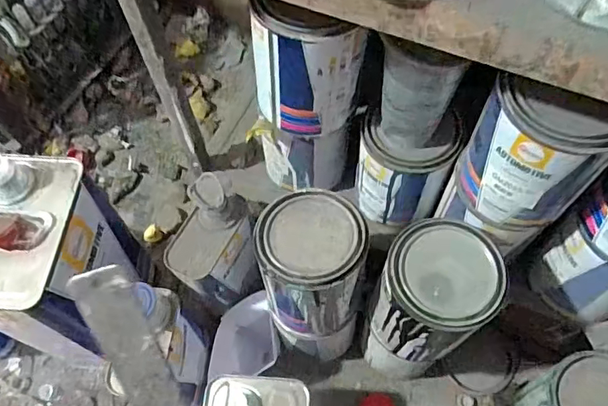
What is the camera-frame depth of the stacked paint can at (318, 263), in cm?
51.6
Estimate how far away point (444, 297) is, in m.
0.430
